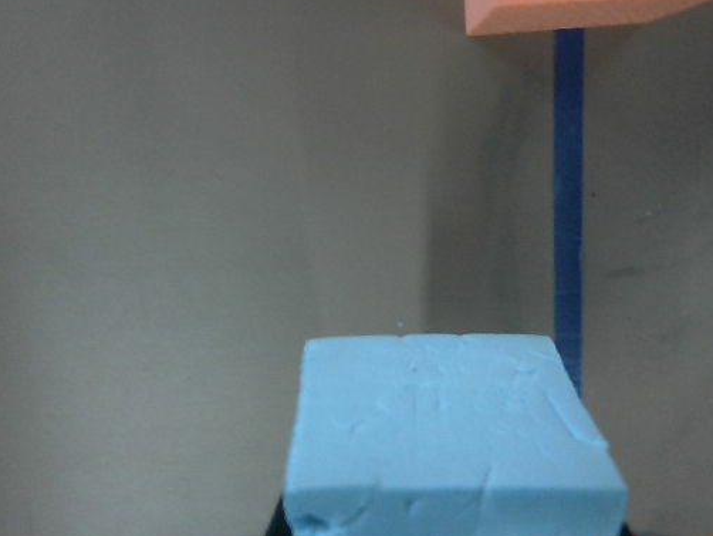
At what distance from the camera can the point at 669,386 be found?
23.9 cm

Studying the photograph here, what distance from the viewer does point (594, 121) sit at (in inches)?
8.65

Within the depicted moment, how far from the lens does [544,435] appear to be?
124mm

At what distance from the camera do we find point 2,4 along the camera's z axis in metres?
0.221

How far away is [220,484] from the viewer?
0.839 ft

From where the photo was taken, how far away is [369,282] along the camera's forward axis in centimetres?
23.6

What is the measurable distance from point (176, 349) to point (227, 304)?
2.6 centimetres

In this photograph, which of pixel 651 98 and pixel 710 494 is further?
pixel 710 494

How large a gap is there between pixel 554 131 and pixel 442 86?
1.62 inches

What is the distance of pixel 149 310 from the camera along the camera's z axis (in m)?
0.242

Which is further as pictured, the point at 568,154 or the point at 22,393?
the point at 22,393

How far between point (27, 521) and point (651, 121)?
0.275 meters

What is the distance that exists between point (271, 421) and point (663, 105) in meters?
0.178

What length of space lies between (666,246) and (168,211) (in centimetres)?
17.5

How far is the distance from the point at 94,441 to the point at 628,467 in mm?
202

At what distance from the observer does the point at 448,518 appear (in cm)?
11.4

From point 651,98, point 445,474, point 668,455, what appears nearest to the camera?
point 445,474

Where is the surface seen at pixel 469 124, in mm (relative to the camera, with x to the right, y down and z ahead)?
(38, -49, 222)

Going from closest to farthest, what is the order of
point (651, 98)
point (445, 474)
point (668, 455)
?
1. point (445, 474)
2. point (651, 98)
3. point (668, 455)

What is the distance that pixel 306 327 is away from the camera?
0.240m

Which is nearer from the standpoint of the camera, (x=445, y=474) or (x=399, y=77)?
(x=445, y=474)

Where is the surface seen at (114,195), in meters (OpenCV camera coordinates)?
(-0.084, -0.025, 0.233)

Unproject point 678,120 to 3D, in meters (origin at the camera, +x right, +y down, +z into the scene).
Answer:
(0.109, -0.050, 0.218)
